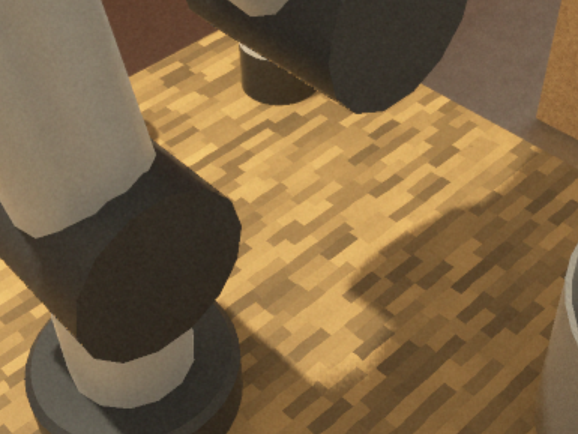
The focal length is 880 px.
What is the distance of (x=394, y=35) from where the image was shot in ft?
1.13

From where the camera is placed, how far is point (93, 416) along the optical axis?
0.43 metres

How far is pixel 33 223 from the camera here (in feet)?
1.11

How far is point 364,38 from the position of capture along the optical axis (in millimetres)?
332

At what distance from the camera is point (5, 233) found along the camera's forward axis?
0.36 m

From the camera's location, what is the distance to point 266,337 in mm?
503

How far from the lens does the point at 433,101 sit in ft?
2.14
